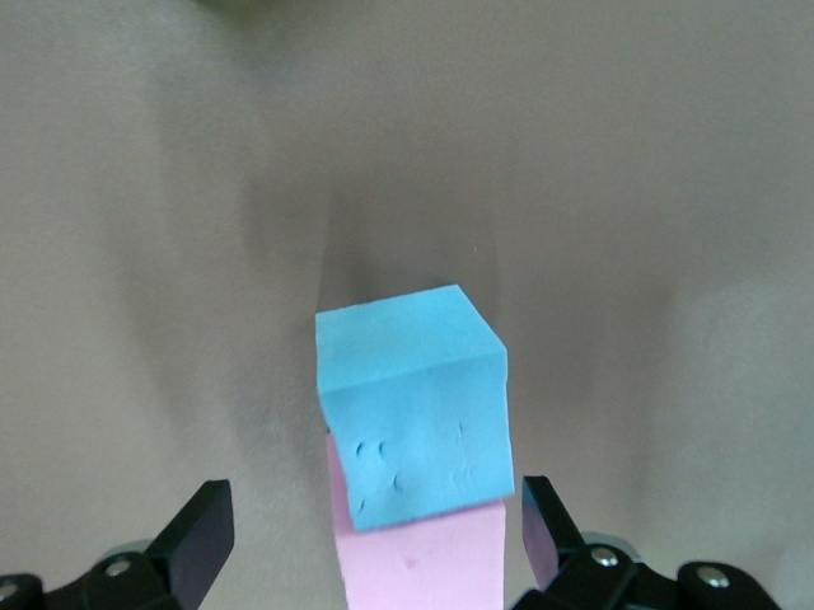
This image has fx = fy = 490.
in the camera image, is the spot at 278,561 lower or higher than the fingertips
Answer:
lower
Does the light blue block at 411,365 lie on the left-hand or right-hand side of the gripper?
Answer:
right
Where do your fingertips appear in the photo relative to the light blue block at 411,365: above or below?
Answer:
below
